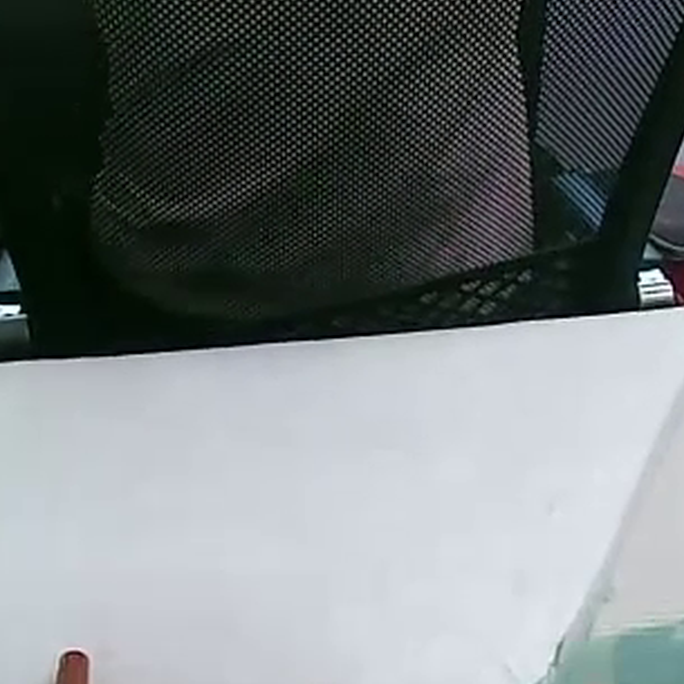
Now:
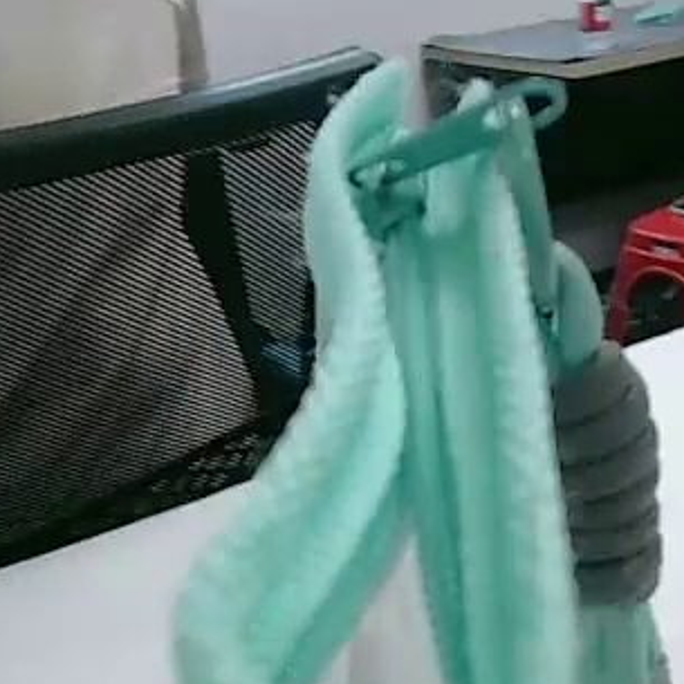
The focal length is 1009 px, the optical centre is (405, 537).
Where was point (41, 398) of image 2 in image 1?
[330, 180]
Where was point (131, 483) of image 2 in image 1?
[390, 291]
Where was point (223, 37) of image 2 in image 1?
out of view
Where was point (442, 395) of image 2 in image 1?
out of view
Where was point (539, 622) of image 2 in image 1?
out of view
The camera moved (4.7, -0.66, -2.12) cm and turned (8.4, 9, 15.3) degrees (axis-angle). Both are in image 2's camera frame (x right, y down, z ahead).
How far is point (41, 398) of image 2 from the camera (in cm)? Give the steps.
Same point in image 1: (330, 180)
Lens distortion: small
Corrected for the turn = (330, 180) rotated by (-8.4, -9, -15.3) degrees = (103, 382)
Parallax in x = 103 - 41 = 62 px
Pixels from centre = 103 - 405 = -302 px
Depth = (focal length * move right - pixels from centre * move ahead) / parallax = (1009 * 4.7 - (-302) * (-2.12)) / 62 = (4742.3 - 640.24) / 62 = 4102.06 / 62 = 66.2 cm
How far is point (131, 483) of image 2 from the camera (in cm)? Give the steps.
Same point in image 1: (390, 291)
Lens distortion: small
Corrected for the turn = (390, 291) rotated by (-8.4, -9, -15.3) degrees = (189, 472)
Parallax in x = 189 - 131 = 58 px
Pixels from centre = 189 - 405 = -216 px
Depth = (focal length * move right - pixels from centre * move ahead) / parallax = (1009 * 4.7 - (-216) * (-2.12)) / 58 = (4742.3 - 457.92) / 58 = 4284.38 / 58 = 73.9 cm
